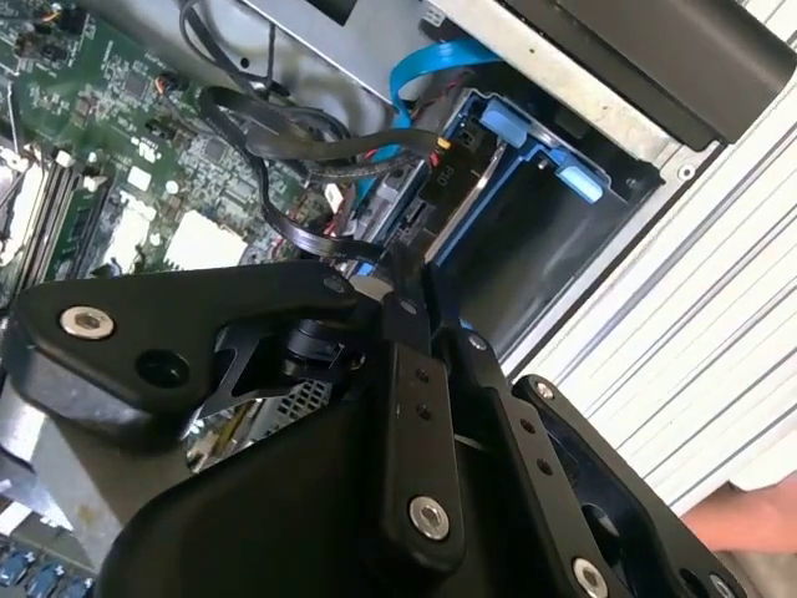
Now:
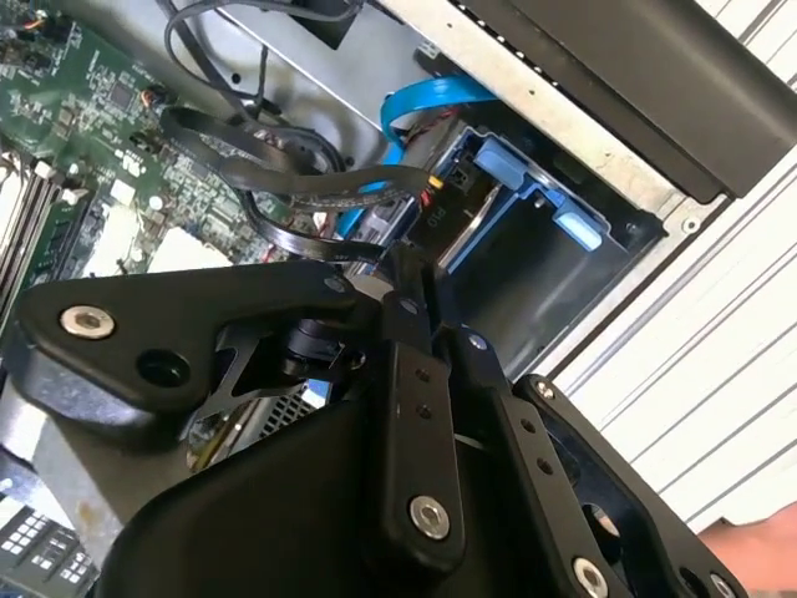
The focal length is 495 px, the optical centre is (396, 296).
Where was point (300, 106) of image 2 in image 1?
[307, 87]
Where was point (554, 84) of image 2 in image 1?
[554, 43]
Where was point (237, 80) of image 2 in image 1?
[246, 64]
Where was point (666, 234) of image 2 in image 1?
[663, 182]
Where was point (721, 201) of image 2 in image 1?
[714, 147]
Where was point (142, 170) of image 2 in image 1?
[157, 156]
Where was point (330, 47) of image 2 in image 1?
[338, 24]
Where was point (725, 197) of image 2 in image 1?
[718, 144]
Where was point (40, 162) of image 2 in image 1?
[61, 151]
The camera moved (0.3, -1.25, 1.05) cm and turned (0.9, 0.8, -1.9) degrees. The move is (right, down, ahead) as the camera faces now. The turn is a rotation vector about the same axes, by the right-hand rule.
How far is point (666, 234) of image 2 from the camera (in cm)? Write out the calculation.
In image 1: (663, 182)
Lens distortion: small
Without the rotation = (663, 182) rotated by (-0.9, -0.8, 1.9) degrees = (657, 200)
Parallax in y = 200 - 234 = -34 px
Pixels from centre = 200 - 296 = -96 px
Depth = (focal length × move down - pixels from centre × move ahead) / parallax = (495 × (-1.25) - (-96) × 1.05) / (-34) = (-618.75 - (-100.8)) / (-34) = -517.95 / (-34) = 15.2 cm
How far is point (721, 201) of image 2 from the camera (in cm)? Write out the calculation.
In image 1: (714, 147)
Lens distortion: small
Without the rotation = (714, 147) rotated by (-0.9, -0.8, 1.9) degrees = (708, 167)
Parallax in y = 167 - 201 = -34 px
Pixels from centre = 167 - 296 = -129 px
Depth = (focal length × move down - pixels from centre × move ahead) / parallax = (495 × (-1.25) - (-129) × 1.05) / (-34) = (-618.75 - (-135.45)) / (-34) = -483.3 / (-34) = 14.2 cm
